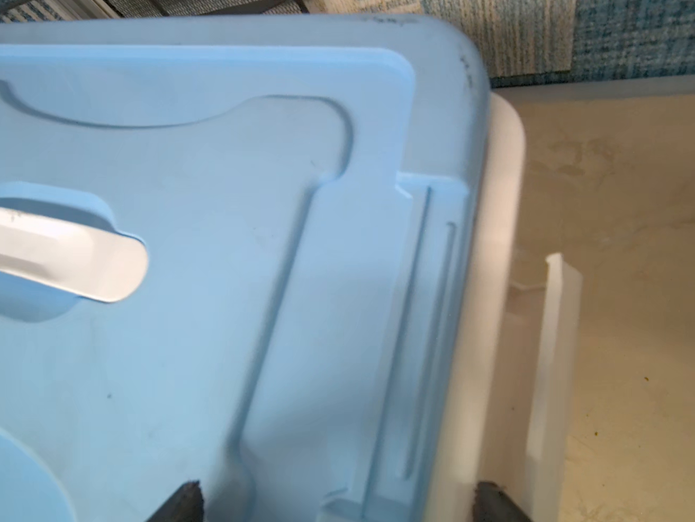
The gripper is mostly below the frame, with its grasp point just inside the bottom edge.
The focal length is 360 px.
Operator: tool tip to the blue lid at [275, 147], distance please
A rough figure will do.
Robot: 11 cm
